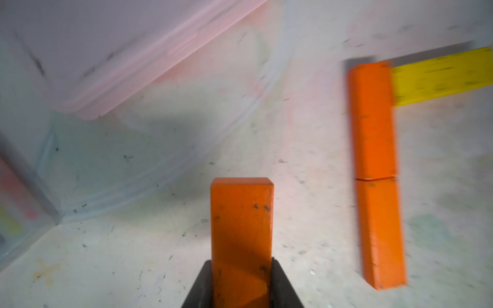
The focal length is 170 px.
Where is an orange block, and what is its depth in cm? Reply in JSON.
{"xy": [241, 226], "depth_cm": 7.6}
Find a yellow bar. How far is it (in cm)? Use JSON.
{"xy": [440, 77], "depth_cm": 14.0}
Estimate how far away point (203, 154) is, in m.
0.147
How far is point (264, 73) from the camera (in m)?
0.146
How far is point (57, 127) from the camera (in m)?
0.141
